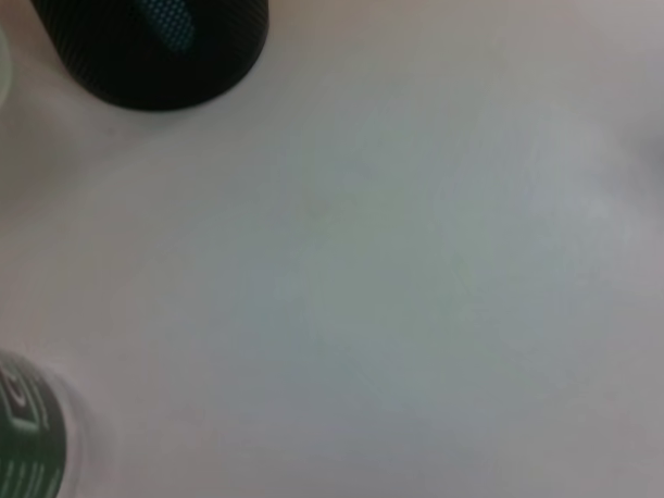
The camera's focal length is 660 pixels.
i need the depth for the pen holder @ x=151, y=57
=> 21.0 cm
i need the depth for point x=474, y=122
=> 24.3 cm
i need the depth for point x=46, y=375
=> 19.5 cm
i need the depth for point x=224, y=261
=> 22.0 cm
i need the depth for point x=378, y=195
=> 23.1 cm
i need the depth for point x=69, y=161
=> 22.9 cm
